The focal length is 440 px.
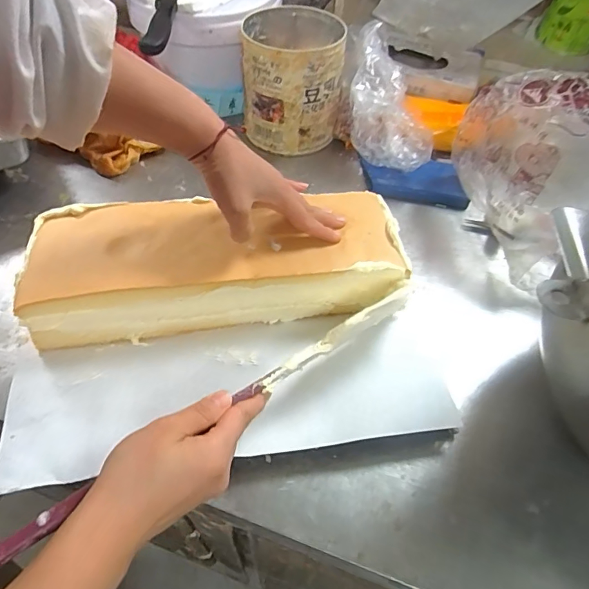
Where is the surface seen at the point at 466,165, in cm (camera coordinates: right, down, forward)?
(21.6, -16.3, 55.9)

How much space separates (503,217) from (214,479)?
1.305 ft

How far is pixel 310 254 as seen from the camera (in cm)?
41.3

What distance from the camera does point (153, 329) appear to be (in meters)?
0.427

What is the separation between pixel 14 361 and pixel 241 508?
0.886ft

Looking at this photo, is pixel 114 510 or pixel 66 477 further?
pixel 66 477

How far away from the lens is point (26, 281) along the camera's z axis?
38.0 cm

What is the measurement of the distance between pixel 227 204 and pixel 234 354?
144mm

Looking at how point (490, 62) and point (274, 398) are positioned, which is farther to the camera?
point (490, 62)

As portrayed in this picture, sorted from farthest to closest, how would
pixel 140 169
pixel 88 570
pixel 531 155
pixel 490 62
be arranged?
pixel 490 62
pixel 140 169
pixel 531 155
pixel 88 570

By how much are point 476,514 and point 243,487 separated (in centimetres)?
19.7

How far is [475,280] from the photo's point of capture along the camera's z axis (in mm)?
524

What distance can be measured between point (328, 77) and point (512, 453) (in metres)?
0.491

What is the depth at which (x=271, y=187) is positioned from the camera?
1.244 feet

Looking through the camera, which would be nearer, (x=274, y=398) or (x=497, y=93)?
(x=274, y=398)

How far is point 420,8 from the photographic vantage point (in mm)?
731

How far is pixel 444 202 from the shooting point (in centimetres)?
59.6

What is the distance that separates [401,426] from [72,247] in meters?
0.335

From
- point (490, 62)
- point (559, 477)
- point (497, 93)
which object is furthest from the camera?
point (490, 62)

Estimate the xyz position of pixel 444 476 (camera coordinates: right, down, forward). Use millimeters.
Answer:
(132, 160, 390)

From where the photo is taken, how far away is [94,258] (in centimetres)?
39.8

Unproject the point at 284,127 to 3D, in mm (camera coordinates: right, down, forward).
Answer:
(-14, -235, 626)

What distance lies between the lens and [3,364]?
43.9cm
